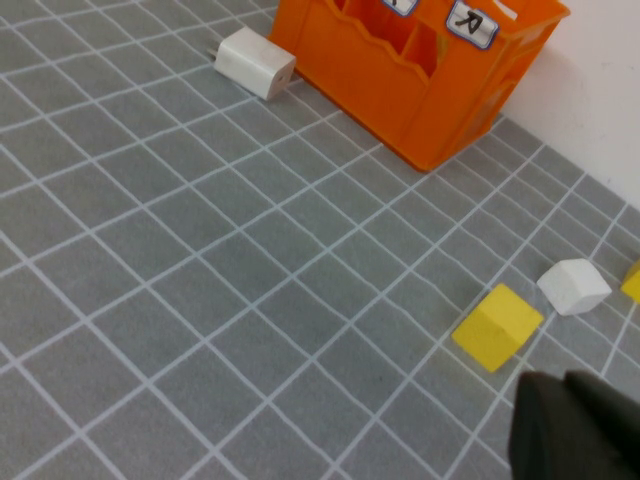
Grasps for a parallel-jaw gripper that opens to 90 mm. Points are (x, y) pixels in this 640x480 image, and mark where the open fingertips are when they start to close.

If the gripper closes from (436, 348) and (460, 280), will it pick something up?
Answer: No

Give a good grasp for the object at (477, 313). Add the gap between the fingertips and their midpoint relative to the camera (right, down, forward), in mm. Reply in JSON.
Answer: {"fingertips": [[454, 305], [523, 365]], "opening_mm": 58, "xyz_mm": [114, 54, 406]}

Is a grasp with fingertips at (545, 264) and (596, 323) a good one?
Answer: Yes

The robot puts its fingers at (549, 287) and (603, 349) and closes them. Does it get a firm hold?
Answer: No

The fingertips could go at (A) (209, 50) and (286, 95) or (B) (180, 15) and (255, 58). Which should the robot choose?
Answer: A

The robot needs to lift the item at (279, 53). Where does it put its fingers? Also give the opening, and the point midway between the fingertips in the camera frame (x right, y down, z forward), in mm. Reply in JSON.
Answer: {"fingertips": [[210, 41], [288, 102]], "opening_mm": 89, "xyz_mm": [-58, -154, 515]}

